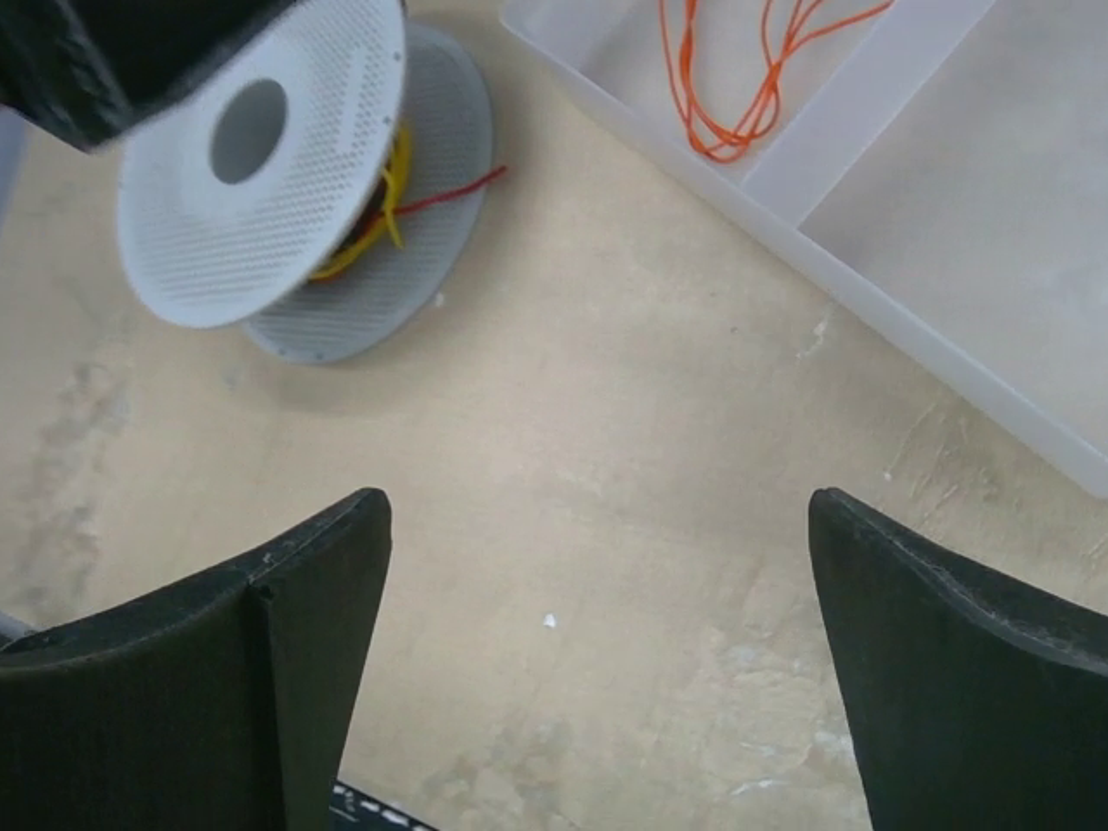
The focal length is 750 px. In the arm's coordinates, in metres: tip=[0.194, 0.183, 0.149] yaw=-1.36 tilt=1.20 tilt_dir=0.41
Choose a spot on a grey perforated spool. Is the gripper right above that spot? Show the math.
Grey perforated spool: at (340, 315)
Where the gripper would land: (783, 559)
Gap right in the image ≈ -0.227 m
Gap up in the image ≈ 0.135 m
Image right, in the arm's axes = (cos(yaw), sin(yaw)) = (cos(-1.36), sin(-1.36)) = (0.209, -0.978)
Image up, in the arm's axes = (-sin(yaw), cos(yaw)) = (0.978, 0.209)
Move = gap right × image right + gap up × image up = -0.227 × (0.209, -0.978) + 0.135 × (0.978, 0.209) = (0.085, 0.250) m
Target = tip + move = (0.194, 0.183) + (0.085, 0.250) = (0.279, 0.433) m
Distance to move = √(0.085² + 0.250²) = 0.264 m
Lined up (within 0.02 m)? 0.264 ≥ 0.02, so no
